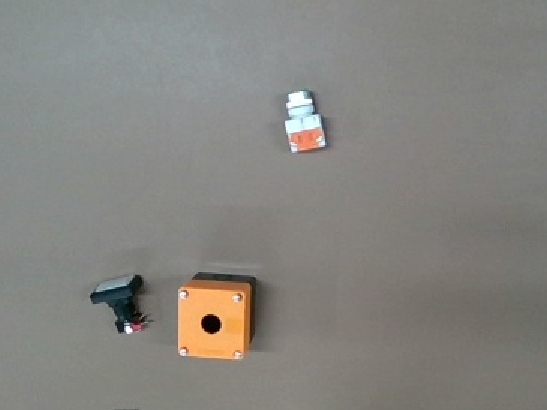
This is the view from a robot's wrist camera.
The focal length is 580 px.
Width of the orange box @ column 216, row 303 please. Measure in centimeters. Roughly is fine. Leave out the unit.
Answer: 8
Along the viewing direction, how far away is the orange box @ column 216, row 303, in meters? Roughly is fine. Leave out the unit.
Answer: 0.61
